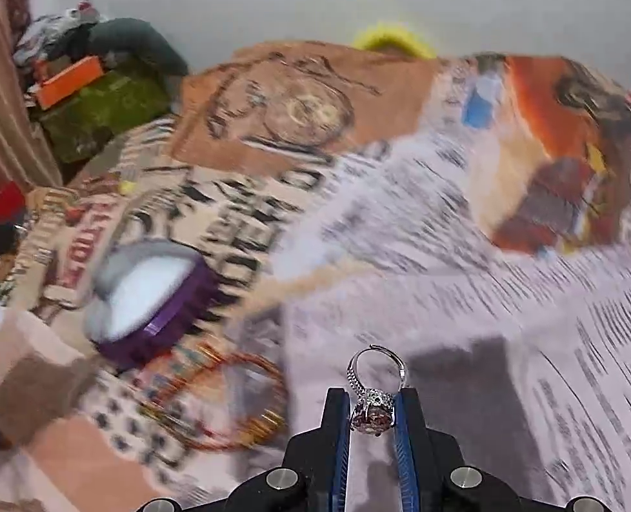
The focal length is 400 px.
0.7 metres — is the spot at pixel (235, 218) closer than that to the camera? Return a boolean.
true

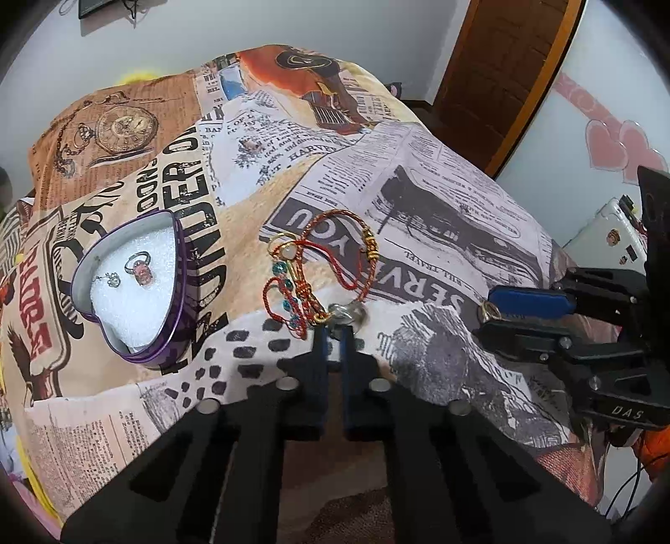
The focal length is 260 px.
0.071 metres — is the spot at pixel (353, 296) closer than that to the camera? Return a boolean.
false

